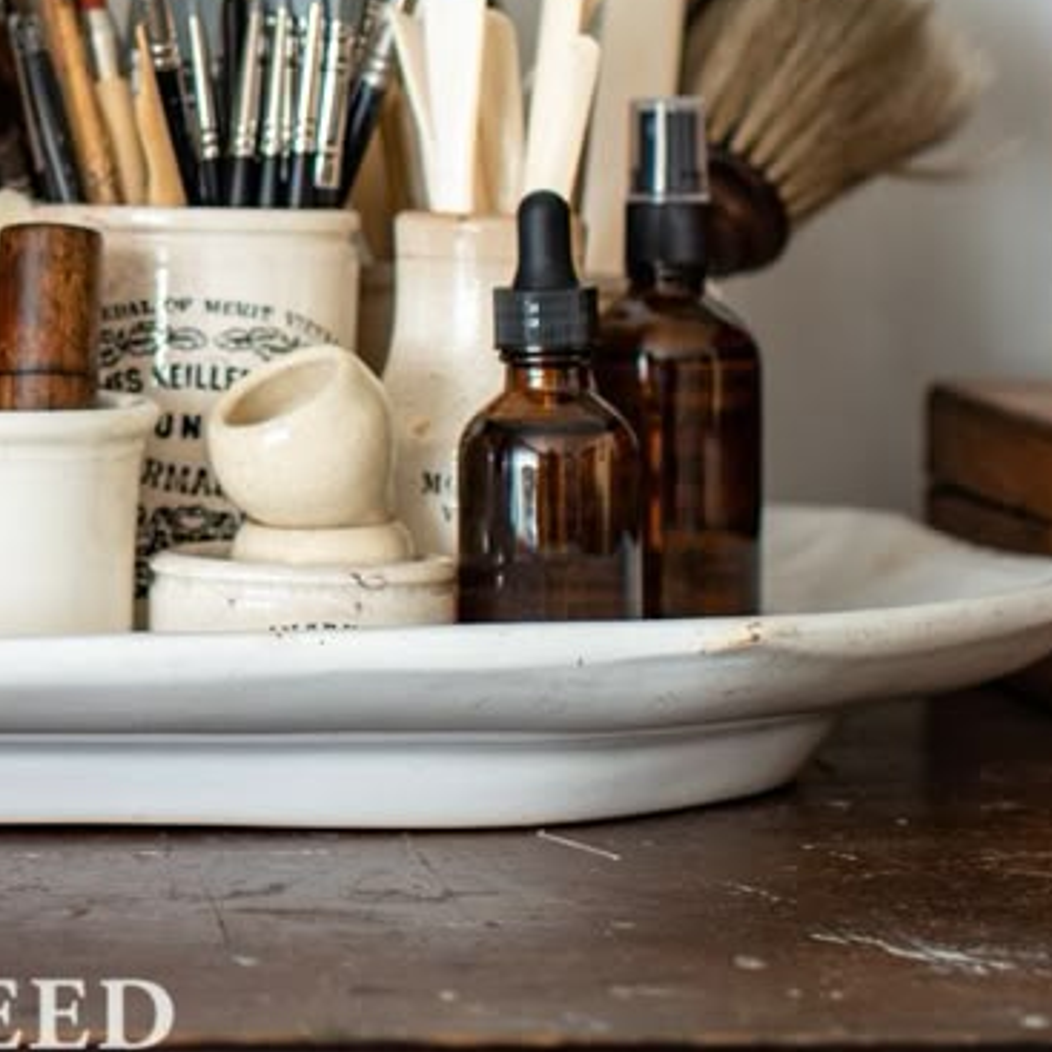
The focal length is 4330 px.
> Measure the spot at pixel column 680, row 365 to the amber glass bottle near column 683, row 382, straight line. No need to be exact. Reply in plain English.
I get 4 millimetres.
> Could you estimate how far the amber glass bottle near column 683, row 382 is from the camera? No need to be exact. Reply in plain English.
1008 millimetres, roughly.
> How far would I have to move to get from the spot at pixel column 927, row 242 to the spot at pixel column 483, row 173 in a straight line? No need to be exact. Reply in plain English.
Around 278 millimetres.
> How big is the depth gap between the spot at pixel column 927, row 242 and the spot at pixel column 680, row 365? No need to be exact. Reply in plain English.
Looks like 213 millimetres.
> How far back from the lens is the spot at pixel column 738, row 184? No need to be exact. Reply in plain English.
1094 millimetres or so.
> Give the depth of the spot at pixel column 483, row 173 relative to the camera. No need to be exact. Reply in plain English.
It's about 988 millimetres away.
